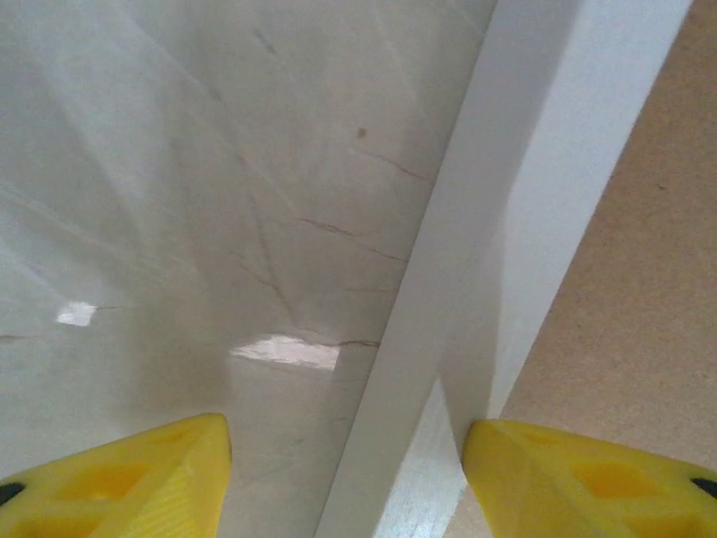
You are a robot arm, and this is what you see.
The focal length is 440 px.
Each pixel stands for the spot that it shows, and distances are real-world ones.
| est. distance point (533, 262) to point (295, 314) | 47 mm |
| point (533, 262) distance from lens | 78 mm |
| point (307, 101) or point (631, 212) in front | point (307, 101) |
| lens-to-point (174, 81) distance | 70 mm |
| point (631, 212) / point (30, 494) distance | 125 mm |
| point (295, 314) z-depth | 92 mm |
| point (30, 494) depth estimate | 61 mm |
